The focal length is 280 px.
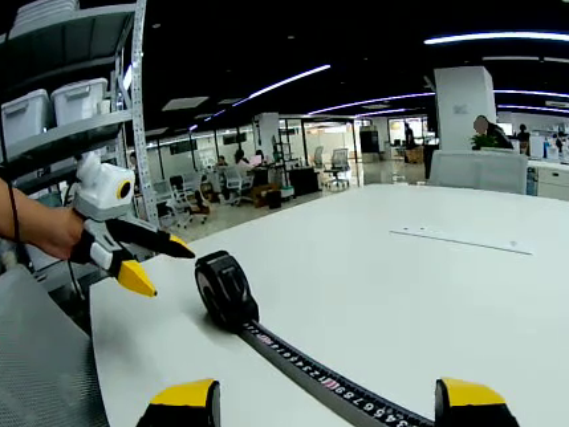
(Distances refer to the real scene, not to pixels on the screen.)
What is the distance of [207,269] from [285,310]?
10.8cm

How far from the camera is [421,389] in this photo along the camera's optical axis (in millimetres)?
169

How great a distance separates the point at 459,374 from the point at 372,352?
86 mm

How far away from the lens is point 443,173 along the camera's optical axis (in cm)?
105.8

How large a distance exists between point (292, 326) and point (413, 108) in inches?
232.48

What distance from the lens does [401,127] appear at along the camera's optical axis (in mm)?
5103

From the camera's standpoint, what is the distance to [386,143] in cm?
524.8

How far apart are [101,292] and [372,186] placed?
1.073 metres

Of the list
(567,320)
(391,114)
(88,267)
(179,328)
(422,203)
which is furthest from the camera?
(391,114)

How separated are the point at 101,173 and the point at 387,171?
5.217 meters

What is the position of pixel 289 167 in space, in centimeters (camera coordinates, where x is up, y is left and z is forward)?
(89.9, -9.0, 547.5)

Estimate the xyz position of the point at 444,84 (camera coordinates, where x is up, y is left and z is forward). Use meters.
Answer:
(2.671, -2.972, 4.436)

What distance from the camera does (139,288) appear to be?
27.0cm

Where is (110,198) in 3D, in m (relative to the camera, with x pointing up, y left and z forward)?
(0.026, 0.220, 0.305)

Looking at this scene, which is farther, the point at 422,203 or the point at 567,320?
the point at 422,203

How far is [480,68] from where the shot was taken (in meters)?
3.851

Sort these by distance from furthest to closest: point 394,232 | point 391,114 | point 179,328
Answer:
1. point 391,114
2. point 394,232
3. point 179,328

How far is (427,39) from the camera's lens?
3302 mm

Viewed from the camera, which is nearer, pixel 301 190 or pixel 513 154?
pixel 513 154

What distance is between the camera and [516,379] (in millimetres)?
138

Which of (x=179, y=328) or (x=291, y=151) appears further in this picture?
(x=291, y=151)

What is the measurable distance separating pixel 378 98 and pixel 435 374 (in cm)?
584.8

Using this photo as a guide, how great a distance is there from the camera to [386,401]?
0.156 m
